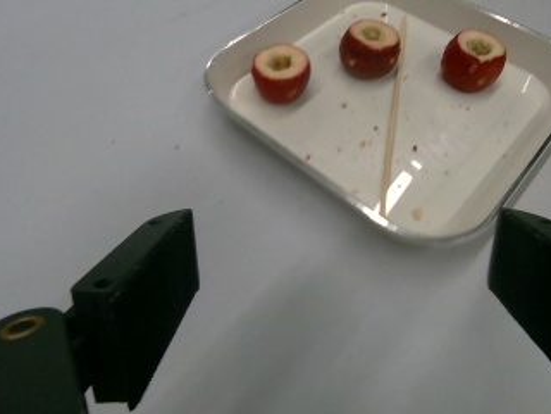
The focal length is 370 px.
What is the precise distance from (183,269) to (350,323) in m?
0.072

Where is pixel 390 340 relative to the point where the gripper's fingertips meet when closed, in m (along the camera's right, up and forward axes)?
(0.023, -0.042, 0.020)

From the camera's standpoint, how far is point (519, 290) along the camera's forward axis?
82 mm

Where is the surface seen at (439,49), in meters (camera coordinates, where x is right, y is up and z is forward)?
(0.096, 0.092, 0.210)

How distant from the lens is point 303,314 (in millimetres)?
139

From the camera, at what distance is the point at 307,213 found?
161 mm

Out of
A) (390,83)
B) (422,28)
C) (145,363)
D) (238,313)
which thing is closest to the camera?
(145,363)

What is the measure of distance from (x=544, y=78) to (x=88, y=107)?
9.63 inches

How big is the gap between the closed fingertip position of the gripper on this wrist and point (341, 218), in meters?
0.049

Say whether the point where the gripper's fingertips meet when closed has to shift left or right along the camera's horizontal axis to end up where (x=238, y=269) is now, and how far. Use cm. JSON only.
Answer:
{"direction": "left", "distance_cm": 3.3}

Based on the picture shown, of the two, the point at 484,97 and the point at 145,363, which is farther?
the point at 484,97

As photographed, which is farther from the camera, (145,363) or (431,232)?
(431,232)

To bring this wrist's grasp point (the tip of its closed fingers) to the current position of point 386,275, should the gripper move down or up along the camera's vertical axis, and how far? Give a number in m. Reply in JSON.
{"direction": "down", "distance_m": 0.020}

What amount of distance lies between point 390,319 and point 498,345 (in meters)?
0.039

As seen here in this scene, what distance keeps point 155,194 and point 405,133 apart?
0.121m

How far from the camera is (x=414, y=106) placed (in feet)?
0.614

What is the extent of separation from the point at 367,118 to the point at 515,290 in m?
0.120

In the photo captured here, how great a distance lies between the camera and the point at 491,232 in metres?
0.151

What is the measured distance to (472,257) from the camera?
146mm

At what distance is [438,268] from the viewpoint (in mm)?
145

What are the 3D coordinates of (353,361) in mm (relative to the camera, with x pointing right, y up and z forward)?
(28, -54, 129)

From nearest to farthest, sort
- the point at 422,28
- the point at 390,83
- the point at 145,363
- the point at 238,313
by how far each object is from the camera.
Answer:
1. the point at 145,363
2. the point at 238,313
3. the point at 390,83
4. the point at 422,28

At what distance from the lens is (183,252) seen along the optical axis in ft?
0.303

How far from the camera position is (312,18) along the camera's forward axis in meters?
0.219

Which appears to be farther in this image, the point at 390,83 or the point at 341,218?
the point at 390,83

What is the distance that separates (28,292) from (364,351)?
0.130 meters

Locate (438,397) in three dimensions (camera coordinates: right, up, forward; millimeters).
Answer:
(55, -64, 121)
